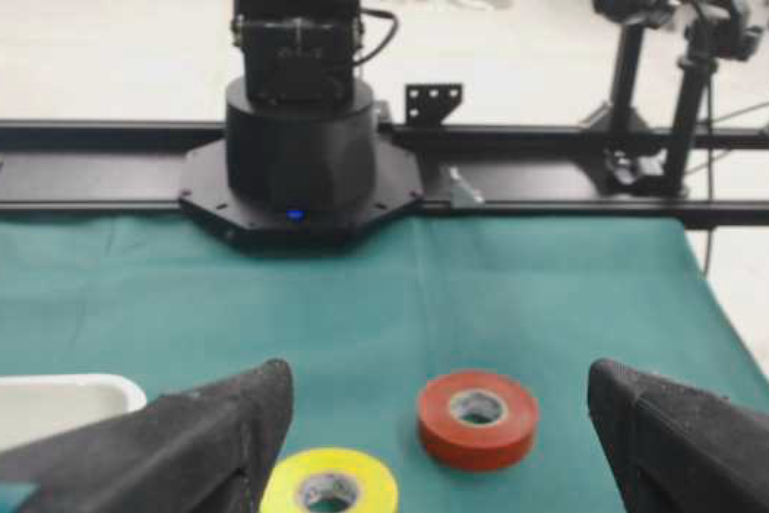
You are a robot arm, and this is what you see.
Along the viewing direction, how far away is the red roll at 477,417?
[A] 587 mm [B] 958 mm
A
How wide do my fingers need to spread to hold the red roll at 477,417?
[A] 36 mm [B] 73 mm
B
